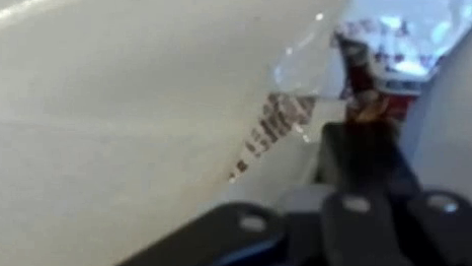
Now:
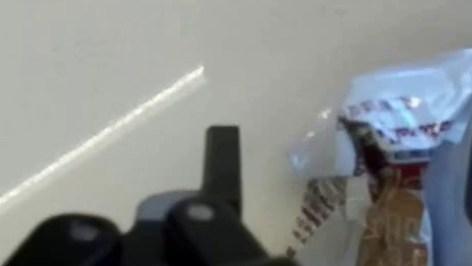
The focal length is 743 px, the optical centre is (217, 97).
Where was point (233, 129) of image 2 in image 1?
moved
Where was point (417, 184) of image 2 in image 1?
moved
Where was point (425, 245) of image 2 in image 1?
moved
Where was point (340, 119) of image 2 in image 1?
moved
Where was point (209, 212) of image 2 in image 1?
on the gripper
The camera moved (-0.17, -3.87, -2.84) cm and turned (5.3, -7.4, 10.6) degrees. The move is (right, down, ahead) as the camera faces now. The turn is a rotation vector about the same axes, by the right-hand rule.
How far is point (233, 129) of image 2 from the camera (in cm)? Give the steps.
In image 1: it moved, so can't triangulate
Depth ~ 16.0 cm
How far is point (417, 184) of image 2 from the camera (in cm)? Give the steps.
In image 1: it moved, so can't triangulate
Depth ~ 17.4 cm
